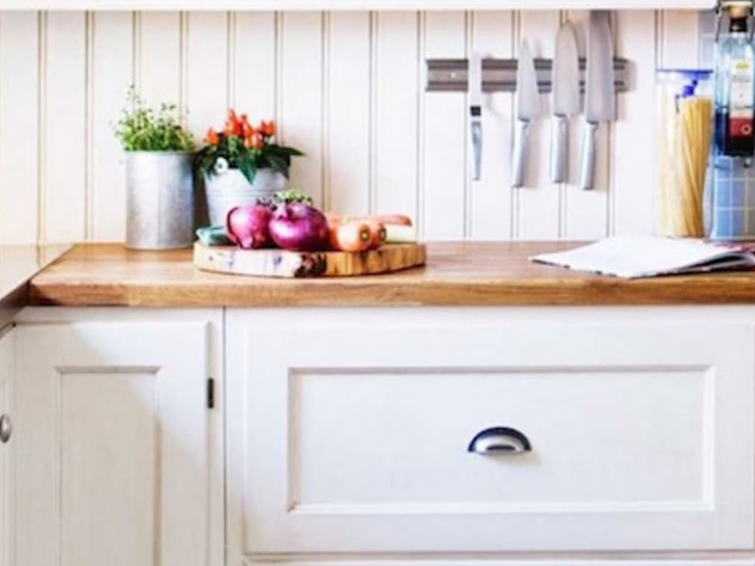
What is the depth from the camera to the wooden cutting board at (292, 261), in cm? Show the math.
Edges: (192, 259), (426, 259)
True span across the line of sight ≈ 36.4 cm
Span in pixels = 426 − 192 = 234 px
Focal length ≈ 1390 px
Depth = focal length × true span / span in pixels = 1390 × 36.4 / 234 = 216.2 cm
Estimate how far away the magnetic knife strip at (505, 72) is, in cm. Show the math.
Edges: (425, 76), (631, 76)
True span across the line of sight ≈ 38.9 cm
Span in pixels = 631 − 425 = 206 px
Depth = focal length × true span / span in pixels = 1390 × 38.9 / 206 = 262.5 cm
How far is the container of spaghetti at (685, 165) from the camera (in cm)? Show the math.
Edges: (685, 69), (685, 238)
True span across the line of sight ≈ 30.8 cm
Span in pixels = 238 − 69 = 169 px
Depth = focal length × true span / span in pixels = 1390 × 30.8 / 169 = 253.3 cm
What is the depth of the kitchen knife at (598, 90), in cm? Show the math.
Edges: (598, 11), (593, 187)
True span across the line of sight ≈ 33.0 cm
Span in pixels = √((598 − 593)² + (187 − 11)²) = 176 px
Depth = focal length × true span / span in pixels = 1390 × 33.0 / 176 = 260.6 cm
